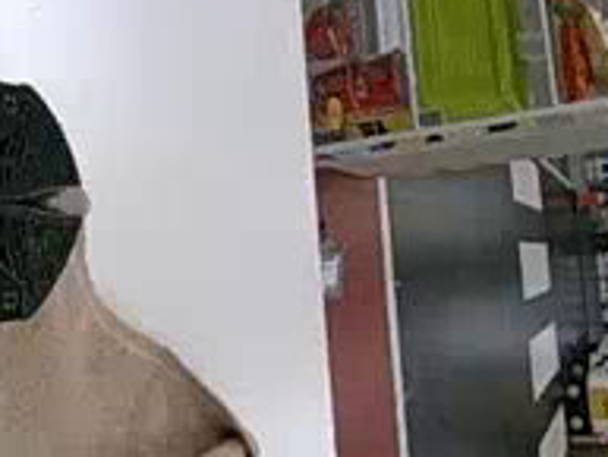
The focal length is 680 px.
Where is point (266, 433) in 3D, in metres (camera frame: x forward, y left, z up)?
(0.452, 0.025, -0.134)

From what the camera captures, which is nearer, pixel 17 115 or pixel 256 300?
pixel 17 115

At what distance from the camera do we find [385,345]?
9.916 feet

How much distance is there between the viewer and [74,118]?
1.054ft

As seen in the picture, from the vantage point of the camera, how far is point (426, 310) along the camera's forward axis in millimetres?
3637

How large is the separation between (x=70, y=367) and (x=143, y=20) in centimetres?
19.2

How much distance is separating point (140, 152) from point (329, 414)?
0.907ft

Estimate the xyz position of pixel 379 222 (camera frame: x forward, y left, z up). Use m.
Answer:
(3.097, -0.341, 0.030)

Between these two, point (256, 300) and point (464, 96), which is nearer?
point (256, 300)

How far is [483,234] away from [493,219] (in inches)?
16.54

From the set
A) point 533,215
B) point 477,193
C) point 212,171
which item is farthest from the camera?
point 533,215

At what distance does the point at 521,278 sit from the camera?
6.248 meters

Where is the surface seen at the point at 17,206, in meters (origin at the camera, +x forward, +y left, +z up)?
(0.165, 0.070, 0.005)

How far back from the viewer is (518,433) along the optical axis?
211.89 inches

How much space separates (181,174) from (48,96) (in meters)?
0.102

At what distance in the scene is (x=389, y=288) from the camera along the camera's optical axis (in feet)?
10.230

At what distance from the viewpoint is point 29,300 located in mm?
172

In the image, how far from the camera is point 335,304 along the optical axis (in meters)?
2.582

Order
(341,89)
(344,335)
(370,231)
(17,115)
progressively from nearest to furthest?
(17,115)
(341,89)
(344,335)
(370,231)

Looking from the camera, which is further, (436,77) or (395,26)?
(395,26)

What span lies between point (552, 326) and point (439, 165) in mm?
5580

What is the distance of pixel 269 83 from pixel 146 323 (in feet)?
0.720

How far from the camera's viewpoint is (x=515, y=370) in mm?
5583
